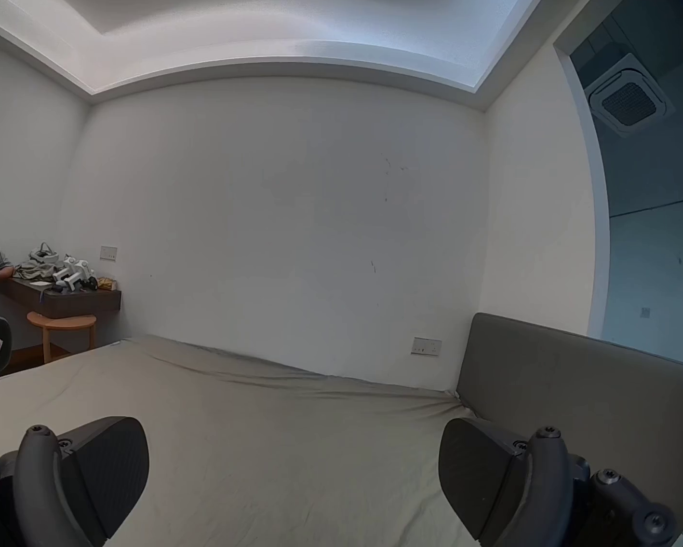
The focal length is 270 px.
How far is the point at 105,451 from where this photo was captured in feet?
0.154

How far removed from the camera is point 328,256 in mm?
1505

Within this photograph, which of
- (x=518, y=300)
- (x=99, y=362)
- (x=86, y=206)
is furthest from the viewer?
(x=86, y=206)

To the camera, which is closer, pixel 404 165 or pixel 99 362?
pixel 99 362

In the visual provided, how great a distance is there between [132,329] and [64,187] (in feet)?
4.967

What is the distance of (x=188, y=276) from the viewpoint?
1.465m

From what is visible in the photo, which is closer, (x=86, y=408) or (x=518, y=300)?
(x=86, y=408)

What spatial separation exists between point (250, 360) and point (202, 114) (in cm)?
165.4

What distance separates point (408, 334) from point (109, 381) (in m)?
1.502

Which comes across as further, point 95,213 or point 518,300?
point 95,213

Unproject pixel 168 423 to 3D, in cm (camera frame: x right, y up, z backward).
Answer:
(-53.5, -48.0, -65.8)

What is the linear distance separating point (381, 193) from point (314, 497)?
1.452 metres

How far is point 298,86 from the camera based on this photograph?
1.537 m

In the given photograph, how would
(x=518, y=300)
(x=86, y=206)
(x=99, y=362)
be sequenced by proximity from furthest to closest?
(x=86, y=206)
(x=518, y=300)
(x=99, y=362)

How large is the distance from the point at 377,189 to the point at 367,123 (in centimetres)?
44.5

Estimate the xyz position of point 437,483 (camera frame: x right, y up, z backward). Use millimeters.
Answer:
(322, -614, -638)

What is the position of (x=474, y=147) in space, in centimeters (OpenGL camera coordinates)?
(89.0, 82.1, -156.7)

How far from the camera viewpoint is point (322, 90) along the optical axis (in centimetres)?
154.2

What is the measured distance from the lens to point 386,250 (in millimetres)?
1520

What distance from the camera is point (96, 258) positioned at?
143.5 cm

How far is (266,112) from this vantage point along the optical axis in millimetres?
1520

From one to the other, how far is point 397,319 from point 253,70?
1.842 m

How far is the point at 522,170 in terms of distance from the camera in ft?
3.963
